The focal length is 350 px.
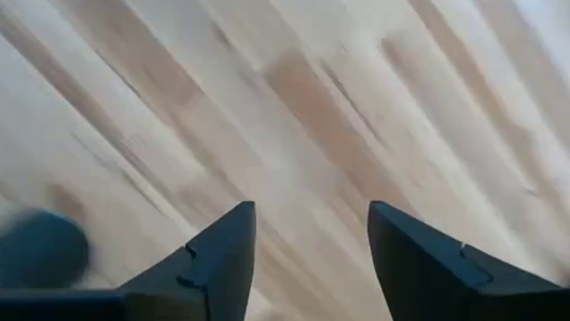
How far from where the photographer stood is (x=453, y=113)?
310mm

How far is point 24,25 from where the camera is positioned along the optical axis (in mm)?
263

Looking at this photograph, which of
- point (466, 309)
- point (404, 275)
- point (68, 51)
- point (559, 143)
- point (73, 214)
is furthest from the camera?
point (559, 143)

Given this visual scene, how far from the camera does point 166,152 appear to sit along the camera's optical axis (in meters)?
0.295

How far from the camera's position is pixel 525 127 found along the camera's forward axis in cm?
32.0

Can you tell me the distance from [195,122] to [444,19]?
0.226 m

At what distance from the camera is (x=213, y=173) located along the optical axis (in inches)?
11.93

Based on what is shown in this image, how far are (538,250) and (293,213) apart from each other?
25.4 centimetres

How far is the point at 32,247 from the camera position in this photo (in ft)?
0.872

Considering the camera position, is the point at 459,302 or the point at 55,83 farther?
the point at 55,83

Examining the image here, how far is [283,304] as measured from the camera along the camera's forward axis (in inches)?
13.33

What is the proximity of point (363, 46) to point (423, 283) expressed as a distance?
250mm

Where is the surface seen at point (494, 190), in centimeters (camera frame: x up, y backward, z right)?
(-2.8, -33.1, 19.9)

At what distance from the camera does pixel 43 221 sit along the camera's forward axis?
28.7 cm

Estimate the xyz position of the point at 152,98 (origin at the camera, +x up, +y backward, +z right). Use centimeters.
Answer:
(5.1, -28.4, -10.8)

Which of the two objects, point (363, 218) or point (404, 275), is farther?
point (363, 218)

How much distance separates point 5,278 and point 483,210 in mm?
395

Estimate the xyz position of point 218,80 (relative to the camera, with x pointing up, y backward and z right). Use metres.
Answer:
(0.066, -0.285, -0.055)

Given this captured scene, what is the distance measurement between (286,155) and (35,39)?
0.714ft

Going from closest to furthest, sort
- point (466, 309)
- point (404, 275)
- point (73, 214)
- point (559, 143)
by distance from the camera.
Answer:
1. point (466, 309)
2. point (404, 275)
3. point (73, 214)
4. point (559, 143)

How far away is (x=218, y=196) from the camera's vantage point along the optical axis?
1.011 ft

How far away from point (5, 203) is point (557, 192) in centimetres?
50.3
